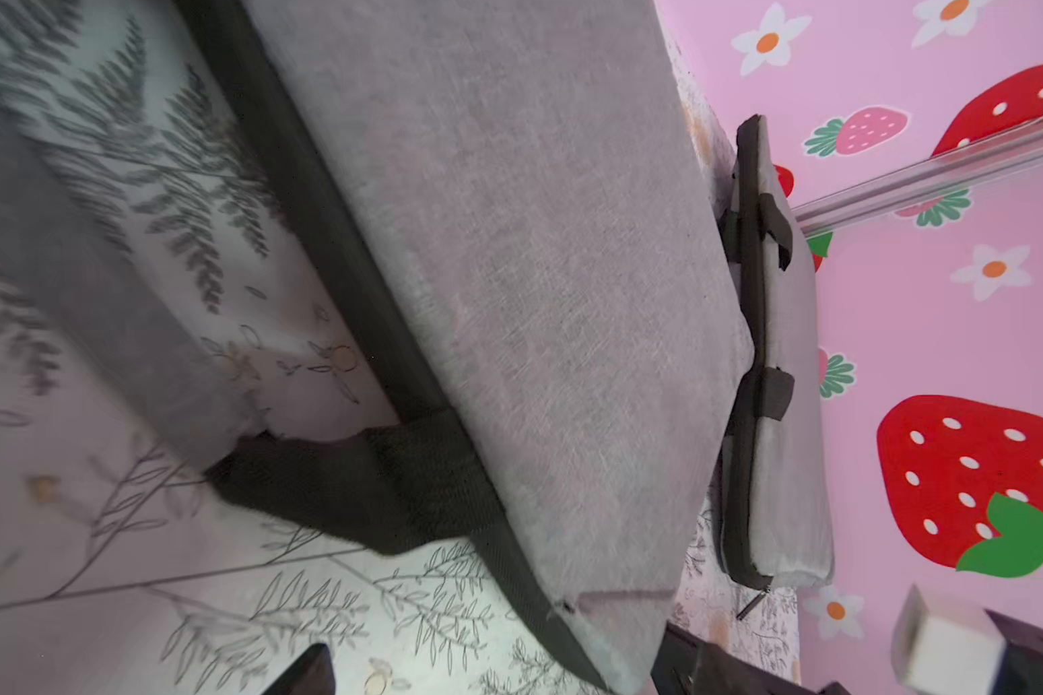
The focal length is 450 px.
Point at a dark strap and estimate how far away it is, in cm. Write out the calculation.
Position in the image: (393, 488)
Edge pixels: (242, 506), (485, 473)
Apparent size = √((485 − 242)² + (506 − 473)²) = 245 px
Actual size ≈ 6.3 cm
Depth = focal length × actual size ÷ apparent size = 450 × 6.3 ÷ 245 = 11.6 cm
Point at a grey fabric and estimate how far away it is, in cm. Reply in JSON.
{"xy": [155, 370], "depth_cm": 10.8}
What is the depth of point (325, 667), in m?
0.088
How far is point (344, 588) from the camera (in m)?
0.136
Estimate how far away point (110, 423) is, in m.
0.102
